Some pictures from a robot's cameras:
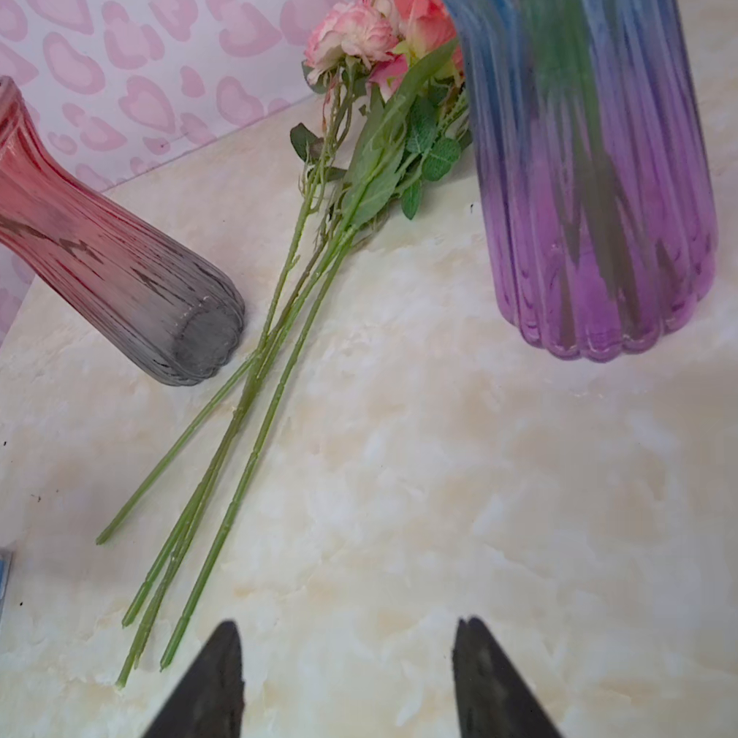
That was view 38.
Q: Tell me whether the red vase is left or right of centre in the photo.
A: left
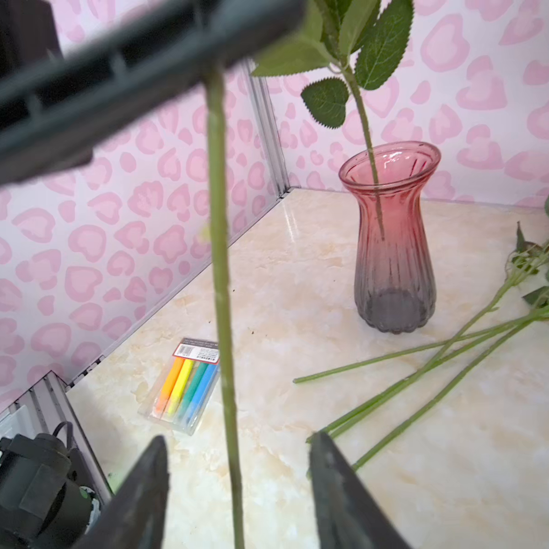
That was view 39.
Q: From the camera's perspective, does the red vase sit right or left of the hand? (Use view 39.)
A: right
